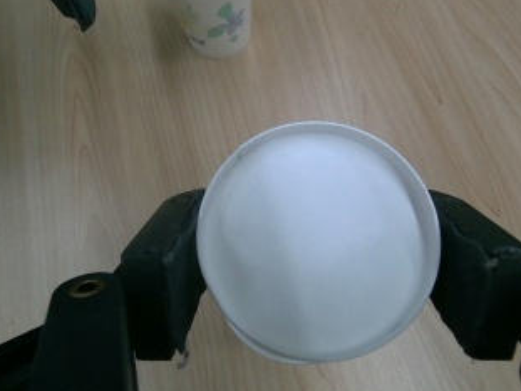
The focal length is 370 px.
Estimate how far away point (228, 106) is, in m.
0.292
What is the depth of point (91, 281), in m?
0.068
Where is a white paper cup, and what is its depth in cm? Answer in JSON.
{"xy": [319, 225], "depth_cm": 8.2}
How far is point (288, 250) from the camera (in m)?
0.081
